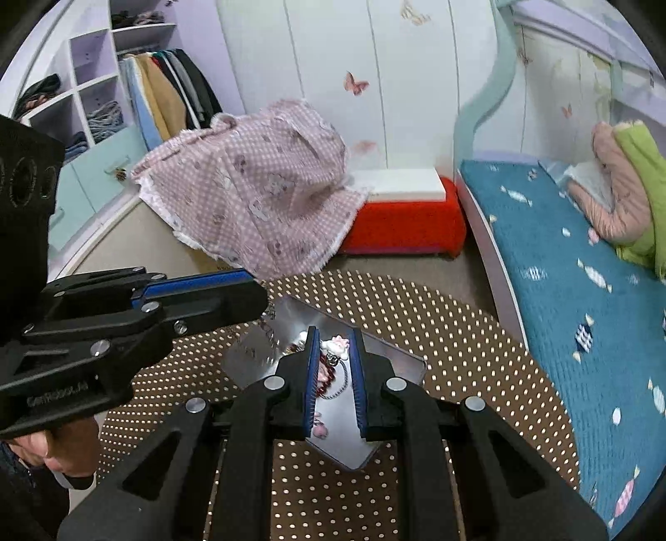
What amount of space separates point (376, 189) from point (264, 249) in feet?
2.10

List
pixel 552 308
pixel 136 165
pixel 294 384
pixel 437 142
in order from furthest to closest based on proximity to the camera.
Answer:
pixel 437 142
pixel 136 165
pixel 552 308
pixel 294 384

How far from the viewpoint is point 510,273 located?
25.02 inches

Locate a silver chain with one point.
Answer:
[346, 381]

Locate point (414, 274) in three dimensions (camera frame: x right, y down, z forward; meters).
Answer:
(0.410, 0.017, 1.249)

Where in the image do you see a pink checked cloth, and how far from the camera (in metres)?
[258,187], 0.781 metres

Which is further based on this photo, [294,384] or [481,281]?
[481,281]

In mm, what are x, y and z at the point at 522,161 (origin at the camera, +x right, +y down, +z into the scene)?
(1077, -623, 1062)

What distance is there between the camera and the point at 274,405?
0.237 ft

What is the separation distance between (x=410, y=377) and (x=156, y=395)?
30.1cm

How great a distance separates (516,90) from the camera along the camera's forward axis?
2.638 feet

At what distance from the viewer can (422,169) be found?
1260 millimetres

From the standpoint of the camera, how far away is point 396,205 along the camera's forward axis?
1.11 m

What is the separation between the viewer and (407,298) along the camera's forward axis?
0.956ft

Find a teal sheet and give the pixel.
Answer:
[562,271]

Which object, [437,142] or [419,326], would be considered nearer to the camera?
[419,326]

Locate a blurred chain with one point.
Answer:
(271, 329)

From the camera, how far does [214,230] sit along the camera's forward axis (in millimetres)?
824

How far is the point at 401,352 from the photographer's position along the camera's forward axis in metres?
0.17

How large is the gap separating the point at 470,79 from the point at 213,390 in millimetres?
1482

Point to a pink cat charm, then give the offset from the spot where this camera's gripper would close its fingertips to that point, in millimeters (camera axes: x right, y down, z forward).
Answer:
[339,348], offset (6, 41, 120)

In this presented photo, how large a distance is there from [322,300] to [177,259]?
0.94 m
